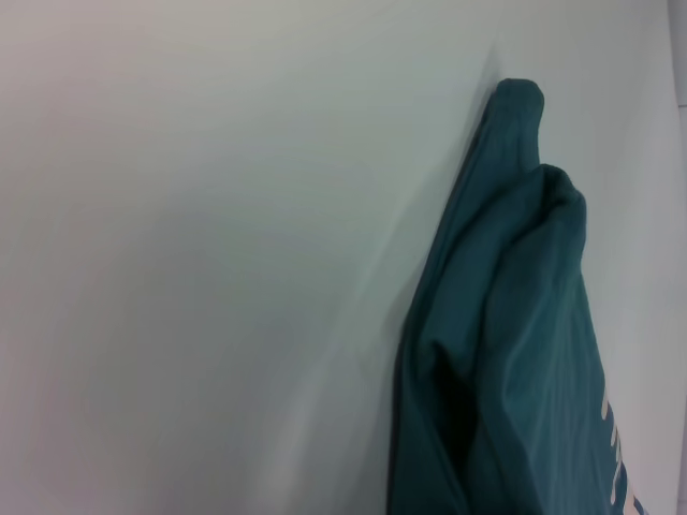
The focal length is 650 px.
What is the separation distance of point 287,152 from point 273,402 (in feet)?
0.191

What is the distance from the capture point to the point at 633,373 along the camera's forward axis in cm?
59.8

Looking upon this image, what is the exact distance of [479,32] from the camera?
26.6 cm

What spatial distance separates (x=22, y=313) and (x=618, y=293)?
1.696 ft

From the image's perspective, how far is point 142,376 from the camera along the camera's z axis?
4.60 inches

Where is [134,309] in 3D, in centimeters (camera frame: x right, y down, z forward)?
(-3.5, 0.8, 11.6)

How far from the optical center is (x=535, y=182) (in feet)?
0.861

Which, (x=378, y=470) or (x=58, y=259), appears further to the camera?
(x=378, y=470)

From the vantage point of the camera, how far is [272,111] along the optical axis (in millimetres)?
150

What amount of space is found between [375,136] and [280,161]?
0.156 feet

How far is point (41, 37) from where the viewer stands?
10.1cm

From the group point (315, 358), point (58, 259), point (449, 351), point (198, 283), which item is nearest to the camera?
point (58, 259)

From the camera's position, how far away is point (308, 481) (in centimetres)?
16.0

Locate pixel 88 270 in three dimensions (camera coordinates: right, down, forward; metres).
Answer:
(-0.040, 0.002, 0.108)

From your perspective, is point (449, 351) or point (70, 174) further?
point (449, 351)

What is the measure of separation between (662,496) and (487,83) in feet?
2.240

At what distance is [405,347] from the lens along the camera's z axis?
201mm

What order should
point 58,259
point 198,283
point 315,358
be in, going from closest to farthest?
point 58,259
point 198,283
point 315,358

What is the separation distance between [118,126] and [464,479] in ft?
0.476

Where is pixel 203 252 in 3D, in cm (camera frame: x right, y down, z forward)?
(-2.6, -0.2, 13.0)

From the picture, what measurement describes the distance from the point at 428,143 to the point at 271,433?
0.388 ft

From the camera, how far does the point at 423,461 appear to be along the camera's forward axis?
0.197 m

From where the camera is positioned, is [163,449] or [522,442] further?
[522,442]
